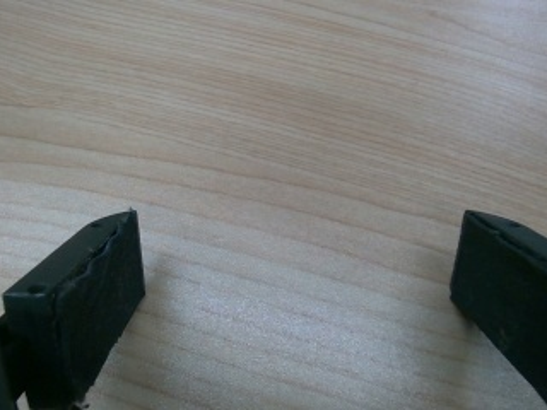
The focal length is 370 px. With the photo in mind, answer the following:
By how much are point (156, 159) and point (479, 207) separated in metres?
0.101

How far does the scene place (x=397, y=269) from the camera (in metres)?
0.103

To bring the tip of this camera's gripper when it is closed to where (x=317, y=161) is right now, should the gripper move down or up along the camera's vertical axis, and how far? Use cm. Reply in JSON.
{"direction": "up", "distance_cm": 2.0}

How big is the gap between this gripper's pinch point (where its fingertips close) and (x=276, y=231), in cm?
0.8

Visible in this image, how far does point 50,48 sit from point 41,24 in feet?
0.055

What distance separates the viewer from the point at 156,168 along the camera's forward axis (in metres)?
0.118

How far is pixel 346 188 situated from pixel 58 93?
10.9 cm

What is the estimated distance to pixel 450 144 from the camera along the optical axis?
4.85 inches

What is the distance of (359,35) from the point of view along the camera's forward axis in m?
0.149

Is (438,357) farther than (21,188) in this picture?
No

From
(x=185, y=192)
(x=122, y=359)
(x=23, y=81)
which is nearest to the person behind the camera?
(x=122, y=359)

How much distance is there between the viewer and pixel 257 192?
0.114 meters

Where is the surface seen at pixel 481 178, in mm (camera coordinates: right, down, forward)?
(65, -8, 117)

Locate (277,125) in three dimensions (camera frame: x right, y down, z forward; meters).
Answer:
(0.001, -0.027, 0.126)

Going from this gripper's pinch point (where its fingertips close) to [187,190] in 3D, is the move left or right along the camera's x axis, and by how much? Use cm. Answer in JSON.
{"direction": "left", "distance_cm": 3.3}

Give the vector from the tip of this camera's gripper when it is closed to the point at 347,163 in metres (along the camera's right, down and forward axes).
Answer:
(0.017, -0.020, 0.007)

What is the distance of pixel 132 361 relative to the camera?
0.090m

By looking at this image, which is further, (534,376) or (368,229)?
(368,229)

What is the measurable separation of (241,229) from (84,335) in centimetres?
5.3

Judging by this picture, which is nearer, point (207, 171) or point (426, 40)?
point (207, 171)

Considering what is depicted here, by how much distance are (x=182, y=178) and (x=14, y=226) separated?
2.00 inches

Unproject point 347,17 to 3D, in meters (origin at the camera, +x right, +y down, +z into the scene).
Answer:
(0.031, -0.078, 0.154)

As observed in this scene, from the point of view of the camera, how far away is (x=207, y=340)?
93 mm

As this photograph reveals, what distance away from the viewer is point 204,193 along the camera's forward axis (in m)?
0.114

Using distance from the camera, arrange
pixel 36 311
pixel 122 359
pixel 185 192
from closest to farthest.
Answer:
pixel 36 311 < pixel 122 359 < pixel 185 192

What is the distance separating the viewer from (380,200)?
0.113m

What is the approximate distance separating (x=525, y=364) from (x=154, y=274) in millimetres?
86
